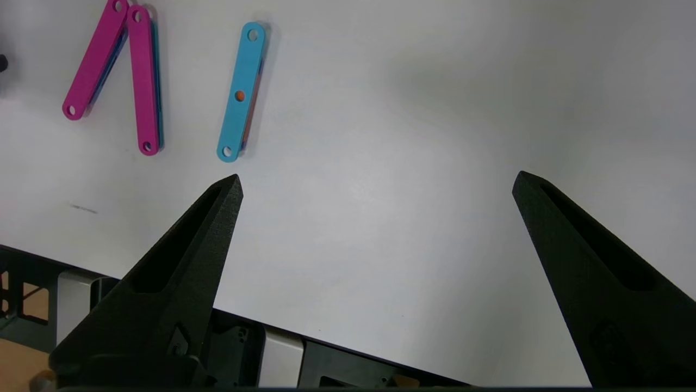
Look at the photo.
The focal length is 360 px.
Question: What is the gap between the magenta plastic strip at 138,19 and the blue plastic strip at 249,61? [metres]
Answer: About 0.060 meters

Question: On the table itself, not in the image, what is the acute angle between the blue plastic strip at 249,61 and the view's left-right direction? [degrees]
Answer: About 72°

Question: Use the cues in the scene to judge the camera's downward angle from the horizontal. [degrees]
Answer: About 72°

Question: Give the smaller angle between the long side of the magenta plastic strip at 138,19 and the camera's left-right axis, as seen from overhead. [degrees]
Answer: About 87°

